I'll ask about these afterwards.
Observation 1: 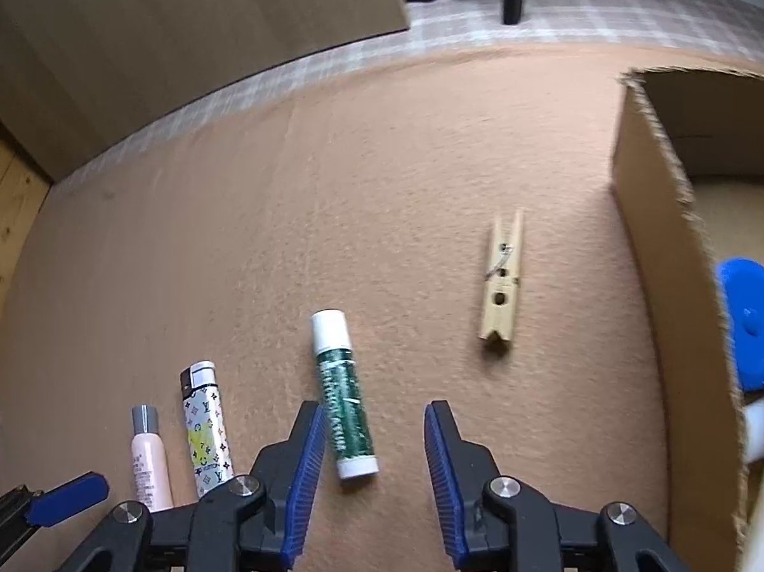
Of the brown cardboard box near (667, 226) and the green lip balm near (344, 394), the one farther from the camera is the green lip balm.
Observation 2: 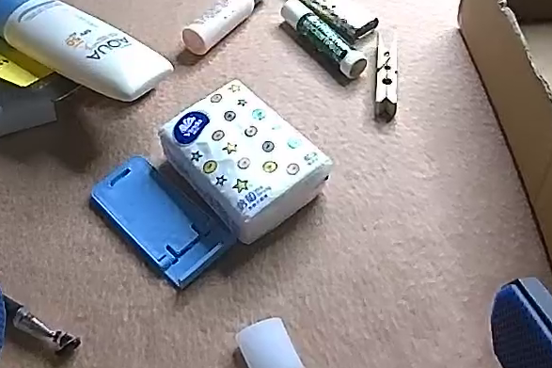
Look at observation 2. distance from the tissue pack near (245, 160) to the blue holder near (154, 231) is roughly 5.7 centimetres
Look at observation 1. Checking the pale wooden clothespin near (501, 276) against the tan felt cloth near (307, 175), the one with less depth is the pale wooden clothespin.
